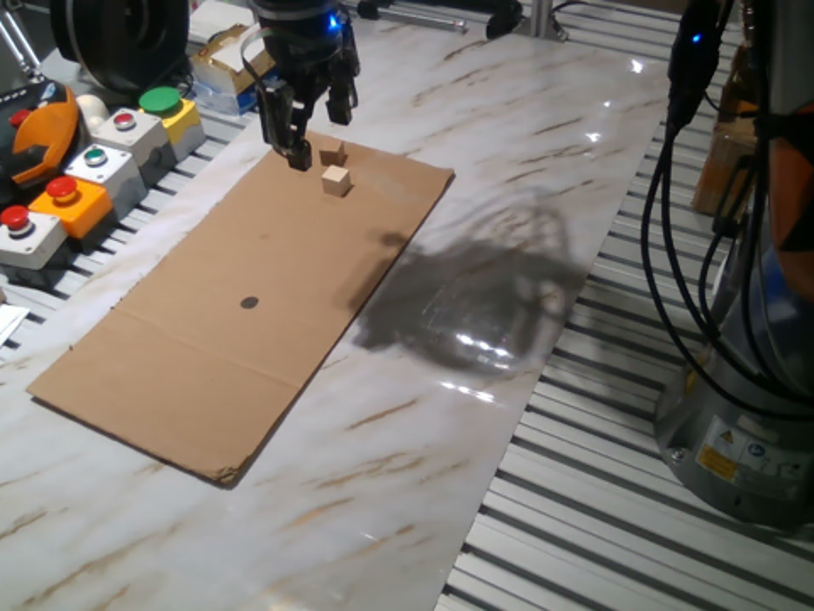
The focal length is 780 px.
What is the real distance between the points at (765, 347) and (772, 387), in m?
0.04
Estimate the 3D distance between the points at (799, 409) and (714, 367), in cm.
7.8
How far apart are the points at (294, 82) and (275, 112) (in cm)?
3.6
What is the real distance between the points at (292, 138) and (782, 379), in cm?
50.7
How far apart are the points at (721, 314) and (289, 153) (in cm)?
45.0
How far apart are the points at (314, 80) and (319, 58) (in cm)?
3.1
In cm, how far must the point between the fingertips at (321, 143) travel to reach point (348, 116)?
4.6
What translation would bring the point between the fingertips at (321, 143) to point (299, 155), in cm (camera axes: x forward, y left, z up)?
-4.5, 1.7, -2.2
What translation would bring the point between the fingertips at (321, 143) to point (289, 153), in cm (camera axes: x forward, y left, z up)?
-5.0, 2.7, -2.1
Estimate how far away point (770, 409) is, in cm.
68.0
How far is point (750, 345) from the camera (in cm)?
68.0
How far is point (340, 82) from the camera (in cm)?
81.3
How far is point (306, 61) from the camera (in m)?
0.74
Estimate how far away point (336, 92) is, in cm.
84.8
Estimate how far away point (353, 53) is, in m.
0.83
